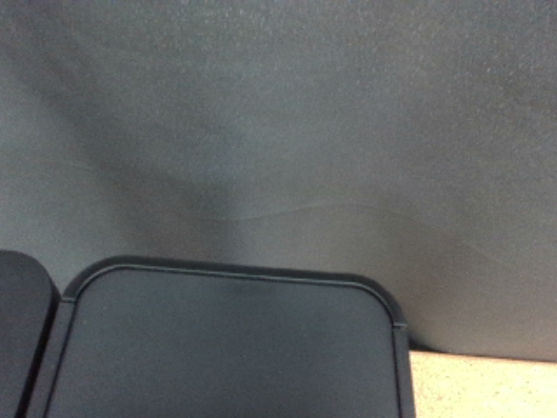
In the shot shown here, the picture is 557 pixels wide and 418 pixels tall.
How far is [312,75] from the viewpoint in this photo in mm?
248

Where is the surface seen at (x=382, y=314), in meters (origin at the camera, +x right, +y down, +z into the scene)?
(0.034, 0.038, 0.192)

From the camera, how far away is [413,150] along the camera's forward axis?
0.956 feet

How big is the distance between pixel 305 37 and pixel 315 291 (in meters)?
0.110

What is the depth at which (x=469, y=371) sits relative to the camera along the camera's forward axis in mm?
501

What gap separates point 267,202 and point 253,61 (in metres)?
0.114

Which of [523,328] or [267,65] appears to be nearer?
[267,65]

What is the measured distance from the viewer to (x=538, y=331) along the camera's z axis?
435 millimetres

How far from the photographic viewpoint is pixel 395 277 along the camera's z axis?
0.416 meters

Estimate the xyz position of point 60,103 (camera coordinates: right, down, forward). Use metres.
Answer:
(-0.120, -0.055, 0.283)

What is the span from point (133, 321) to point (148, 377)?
2.0 centimetres

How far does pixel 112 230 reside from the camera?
0.385m

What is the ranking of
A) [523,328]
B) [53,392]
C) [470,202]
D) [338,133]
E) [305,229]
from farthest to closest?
[523,328]
[305,229]
[470,202]
[338,133]
[53,392]

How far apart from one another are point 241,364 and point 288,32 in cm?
13.7

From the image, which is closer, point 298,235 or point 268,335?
point 268,335

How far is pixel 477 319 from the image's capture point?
1.431 ft

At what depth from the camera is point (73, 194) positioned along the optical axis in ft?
1.169

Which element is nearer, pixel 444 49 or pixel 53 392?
pixel 53 392

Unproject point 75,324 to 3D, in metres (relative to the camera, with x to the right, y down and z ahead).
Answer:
(-0.070, 0.038, 0.177)

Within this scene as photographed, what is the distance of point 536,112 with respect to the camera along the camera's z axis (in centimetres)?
24.8

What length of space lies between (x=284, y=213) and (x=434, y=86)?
0.132 meters

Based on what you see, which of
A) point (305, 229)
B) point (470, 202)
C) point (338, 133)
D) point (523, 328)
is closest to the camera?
point (338, 133)
